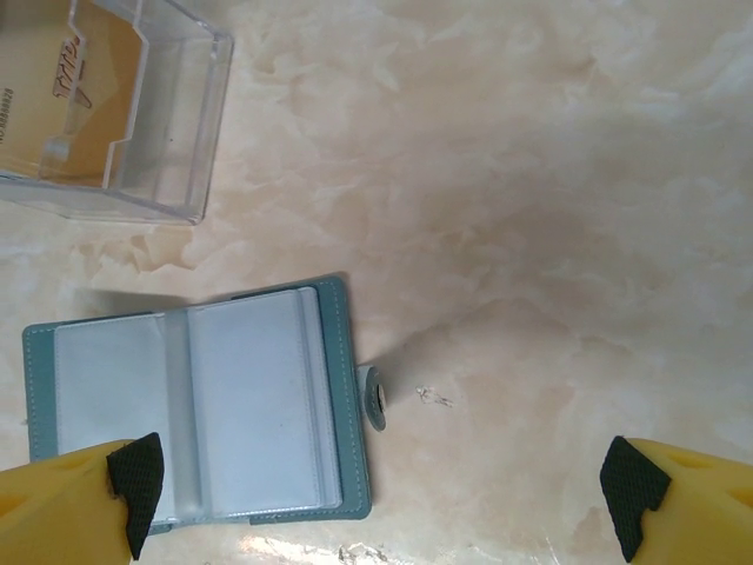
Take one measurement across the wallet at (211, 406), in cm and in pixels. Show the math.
True size ≈ 16.2 cm
Opposite edges: (29, 419), (381, 395)
Size in the image = √((381 - 29)² + (419 - 395)²) = 353 px
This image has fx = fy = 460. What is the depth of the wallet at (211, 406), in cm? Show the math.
Distance = focal length × true size / size in the image = 460 × 16.2 / 353 = 21.1 cm
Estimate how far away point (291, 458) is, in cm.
20.1
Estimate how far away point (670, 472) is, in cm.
7.3
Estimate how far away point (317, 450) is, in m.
0.198
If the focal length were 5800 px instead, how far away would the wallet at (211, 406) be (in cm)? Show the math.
Distance = focal length × true size / size in the image = 5800 × 16.2 / 353 = 266.2 cm
